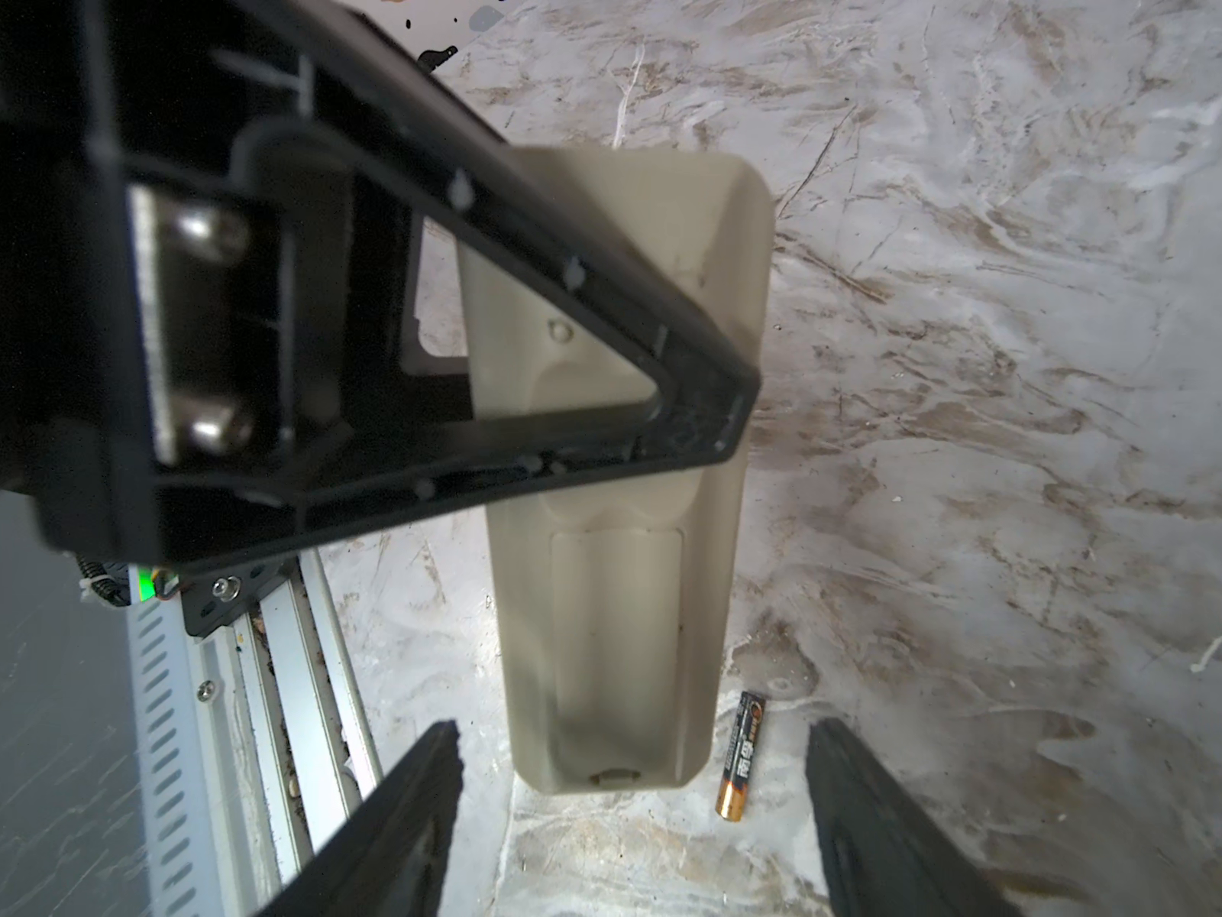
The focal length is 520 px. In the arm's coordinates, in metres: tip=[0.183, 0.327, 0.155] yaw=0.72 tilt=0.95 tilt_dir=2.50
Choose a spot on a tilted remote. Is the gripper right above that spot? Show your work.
Tilted remote: pixel (611, 636)
Going straight down, the gripper lands at: (649, 743)
Error right in the image: about -0.003 m
Error up in the image: about 0.018 m
Image right, in the arm's axes = (cos(yaw), sin(yaw)) = (cos(0.72), sin(0.72)) = (0.752, 0.659)
Image up, in the arm's axes = (-sin(yaw), cos(yaw)) = (-0.659, 0.752)
Move = error right * image right + error up * image up = -0.003 * (0.752, 0.659) + 0.018 * (-0.659, 0.752) = (-0.014, 0.012) m
New position = tip + move = (0.183, 0.327) + (-0.014, 0.012) = (0.169, 0.339) m
Distance to move = sqrt((-0.014)^2 + 0.012^2) = 0.018 m
Lined up (within 0.02 m)? 0.018 < 0.02, so yes
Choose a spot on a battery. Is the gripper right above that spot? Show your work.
Battery: pixel (741, 754)
Going straight down, the gripper lands at: (649, 743)
Error right in the image: about 0.008 m
Error up in the image: about -0.008 m
Image right, in the arm's axes = (cos(yaw), sin(yaw)) = (cos(0.72), sin(0.72)) = (0.752, 0.659)
Image up, in the arm's axes = (-sin(yaw), cos(yaw)) = (-0.659, 0.752)
Move = error right * image right + error up * image up = 0.008 * (0.752, 0.659) + (-0.008) * (-0.659, 0.752) = (0.011, -0.001) m
New position = tip + move = (0.183, 0.327) + (0.011, -0.001) = (0.194, 0.326) m
Distance to move = sqrt(0.011^2 + (-0.001)^2) = 0.011 m
Lined up (within 0.02 m)? 0.011 < 0.02, so yes
